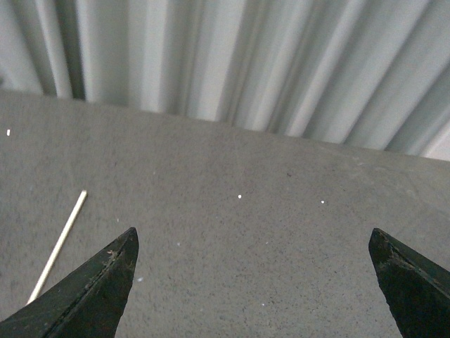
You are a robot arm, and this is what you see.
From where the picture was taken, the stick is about 361 mm away.
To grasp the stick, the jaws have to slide left.
